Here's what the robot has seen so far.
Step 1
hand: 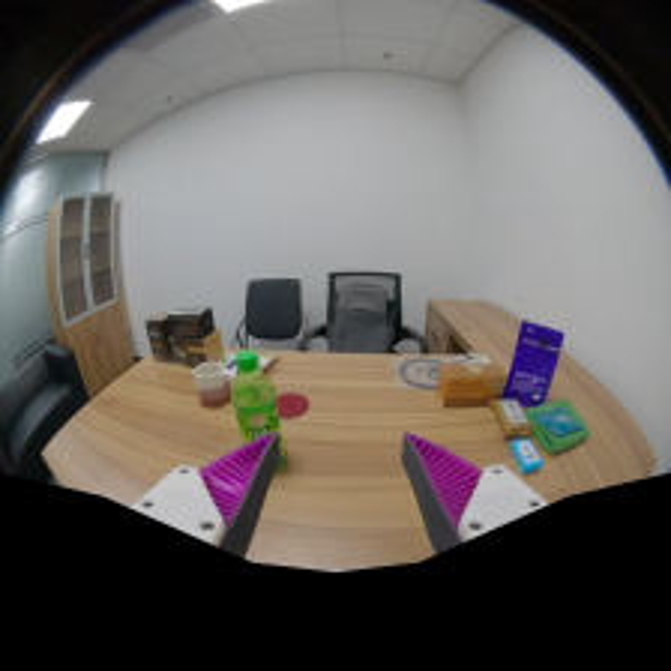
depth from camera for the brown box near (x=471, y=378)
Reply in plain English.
498 mm or so.

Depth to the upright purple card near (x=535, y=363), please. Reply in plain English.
The upright purple card near (x=535, y=363) sits about 469 mm away.

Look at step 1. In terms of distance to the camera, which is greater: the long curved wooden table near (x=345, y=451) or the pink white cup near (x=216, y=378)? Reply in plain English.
My answer is the pink white cup.

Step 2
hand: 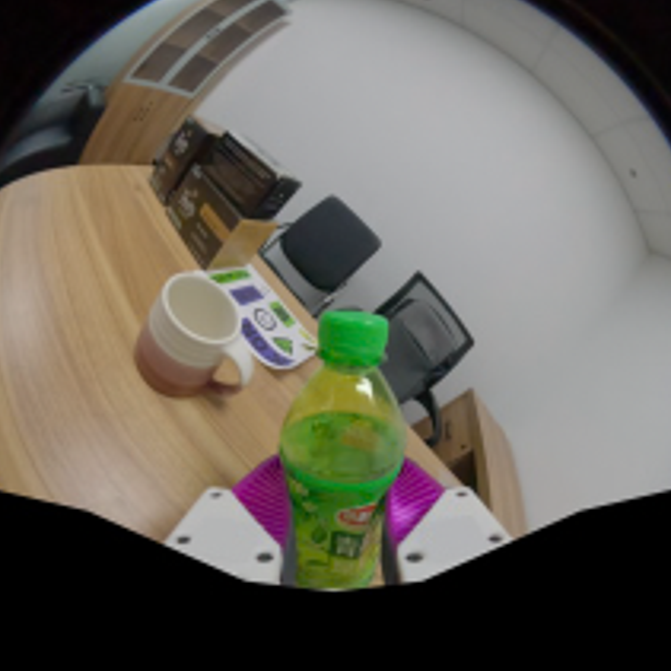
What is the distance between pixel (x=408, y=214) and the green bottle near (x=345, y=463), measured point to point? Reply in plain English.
Approximately 1534 mm.

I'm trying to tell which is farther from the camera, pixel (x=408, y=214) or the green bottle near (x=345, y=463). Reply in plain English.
The more distant is pixel (x=408, y=214).

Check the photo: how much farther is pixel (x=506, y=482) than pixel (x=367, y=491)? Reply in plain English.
Roughly 700 mm farther from the camera.

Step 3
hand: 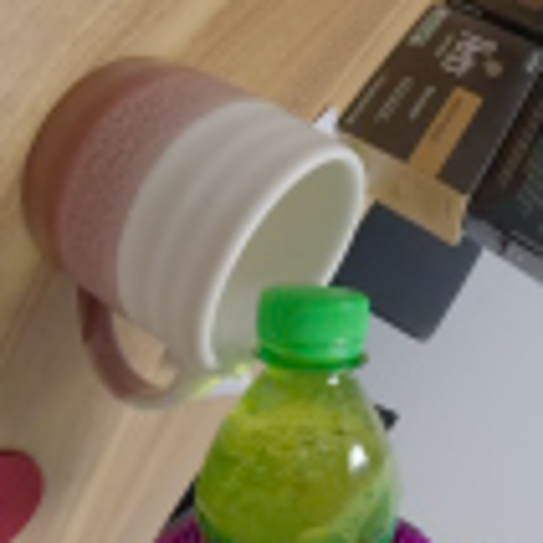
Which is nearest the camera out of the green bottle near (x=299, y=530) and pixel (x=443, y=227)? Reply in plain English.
That would be the green bottle near (x=299, y=530).

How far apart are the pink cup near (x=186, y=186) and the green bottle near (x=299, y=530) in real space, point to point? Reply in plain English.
Roughly 79 mm in a straight line.

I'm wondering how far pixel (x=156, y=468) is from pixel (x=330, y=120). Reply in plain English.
Around 292 mm, point to point.

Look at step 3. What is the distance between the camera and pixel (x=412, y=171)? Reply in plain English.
Its depth is about 255 mm.

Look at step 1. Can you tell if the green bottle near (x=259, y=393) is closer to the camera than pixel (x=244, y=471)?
No.

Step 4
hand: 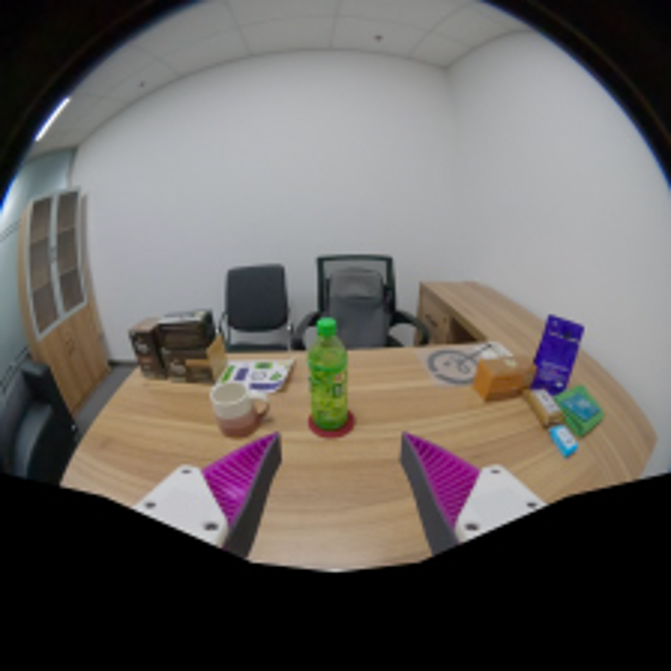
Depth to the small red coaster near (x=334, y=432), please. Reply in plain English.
It's about 453 mm away.

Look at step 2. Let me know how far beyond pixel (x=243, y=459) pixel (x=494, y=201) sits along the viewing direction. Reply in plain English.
Just about 989 mm.

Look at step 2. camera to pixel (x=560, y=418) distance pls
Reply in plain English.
Around 1023 mm.

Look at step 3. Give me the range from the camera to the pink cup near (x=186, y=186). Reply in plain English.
That's 99 mm.

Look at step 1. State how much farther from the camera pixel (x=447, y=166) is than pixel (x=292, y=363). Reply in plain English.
Depth difference is 759 mm.

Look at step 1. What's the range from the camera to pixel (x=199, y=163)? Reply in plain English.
I'd say 1553 mm.

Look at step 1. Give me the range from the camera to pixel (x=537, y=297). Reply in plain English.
It's roughly 976 mm from the lens.

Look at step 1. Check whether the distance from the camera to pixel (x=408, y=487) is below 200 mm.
No.

